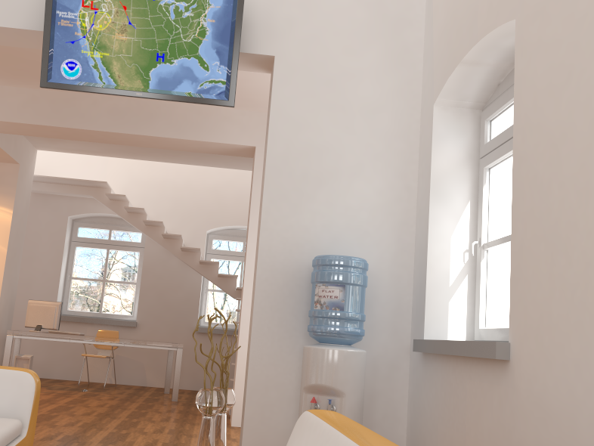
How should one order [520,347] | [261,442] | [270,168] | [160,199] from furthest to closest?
[160,199]
[270,168]
[261,442]
[520,347]

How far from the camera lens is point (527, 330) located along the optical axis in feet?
9.86

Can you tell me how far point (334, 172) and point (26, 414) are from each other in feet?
8.64

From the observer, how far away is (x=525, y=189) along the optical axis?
316 centimetres

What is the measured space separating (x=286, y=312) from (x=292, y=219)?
66 cm

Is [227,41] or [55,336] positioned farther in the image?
[55,336]

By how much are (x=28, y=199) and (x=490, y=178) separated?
722 centimetres

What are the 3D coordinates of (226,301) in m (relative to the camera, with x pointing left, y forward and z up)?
(1.38, 13.06, -1.54)

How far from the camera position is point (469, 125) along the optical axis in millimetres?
4744

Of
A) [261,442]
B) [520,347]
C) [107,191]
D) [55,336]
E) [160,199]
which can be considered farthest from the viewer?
[160,199]

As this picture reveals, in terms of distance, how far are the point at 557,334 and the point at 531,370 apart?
0.26 m

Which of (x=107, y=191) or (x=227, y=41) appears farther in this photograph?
(x=107, y=191)

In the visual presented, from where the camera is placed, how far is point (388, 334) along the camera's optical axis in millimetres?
4746

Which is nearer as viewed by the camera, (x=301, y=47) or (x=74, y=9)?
(x=74, y=9)

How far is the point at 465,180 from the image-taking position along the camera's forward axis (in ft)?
15.3

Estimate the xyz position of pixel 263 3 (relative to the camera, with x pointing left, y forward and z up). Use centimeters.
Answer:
(25, 504, 165)

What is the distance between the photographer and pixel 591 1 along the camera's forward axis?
2730mm

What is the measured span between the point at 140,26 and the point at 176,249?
5981mm

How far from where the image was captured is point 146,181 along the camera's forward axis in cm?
1114

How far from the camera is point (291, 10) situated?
16.6 feet

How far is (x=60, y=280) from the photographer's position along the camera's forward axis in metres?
10.8

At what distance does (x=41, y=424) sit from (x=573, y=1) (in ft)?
17.4

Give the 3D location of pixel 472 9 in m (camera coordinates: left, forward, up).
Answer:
(-1.06, 4.12, 1.29)
